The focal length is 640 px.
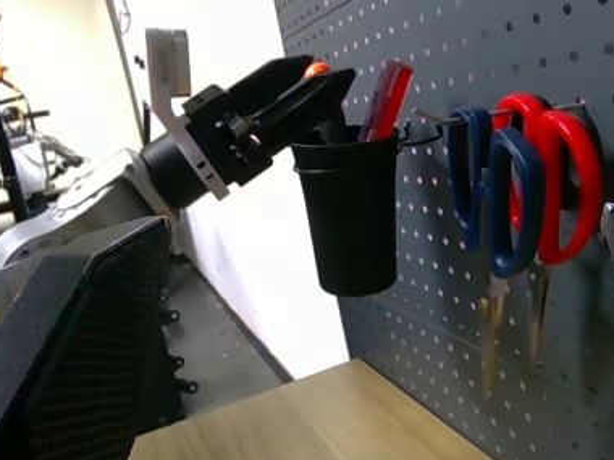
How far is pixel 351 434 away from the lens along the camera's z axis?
623 mm

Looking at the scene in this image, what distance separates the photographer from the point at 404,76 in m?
0.439

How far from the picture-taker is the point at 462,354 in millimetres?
558

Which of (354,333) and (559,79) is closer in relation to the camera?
(559,79)

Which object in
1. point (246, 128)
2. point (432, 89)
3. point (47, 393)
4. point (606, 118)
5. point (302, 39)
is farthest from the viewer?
point (302, 39)

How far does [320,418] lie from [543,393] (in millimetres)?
273

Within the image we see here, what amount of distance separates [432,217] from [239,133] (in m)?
0.210

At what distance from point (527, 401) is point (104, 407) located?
0.456 meters

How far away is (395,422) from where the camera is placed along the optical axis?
0.624 meters

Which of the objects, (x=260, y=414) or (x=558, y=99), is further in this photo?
(x=260, y=414)

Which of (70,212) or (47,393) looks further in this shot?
(70,212)

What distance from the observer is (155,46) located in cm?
35.0

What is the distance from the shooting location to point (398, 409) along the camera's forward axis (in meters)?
0.648

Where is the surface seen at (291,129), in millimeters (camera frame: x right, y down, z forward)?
(-9, -63, 395)

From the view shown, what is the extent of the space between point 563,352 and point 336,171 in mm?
189

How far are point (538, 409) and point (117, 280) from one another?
44.8cm

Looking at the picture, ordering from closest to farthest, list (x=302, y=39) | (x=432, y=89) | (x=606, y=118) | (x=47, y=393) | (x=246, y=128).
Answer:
(x=47, y=393) → (x=606, y=118) → (x=246, y=128) → (x=432, y=89) → (x=302, y=39)

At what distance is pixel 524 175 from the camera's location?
10.86 inches

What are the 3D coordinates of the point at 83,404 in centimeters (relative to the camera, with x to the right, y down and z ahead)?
(-2.4, 1.9, 7.0)

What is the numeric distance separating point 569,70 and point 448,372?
13.43 inches

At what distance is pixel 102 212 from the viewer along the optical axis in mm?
364

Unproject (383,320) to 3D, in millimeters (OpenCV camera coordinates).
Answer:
(85, 99, 705)

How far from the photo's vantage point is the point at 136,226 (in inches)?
3.66
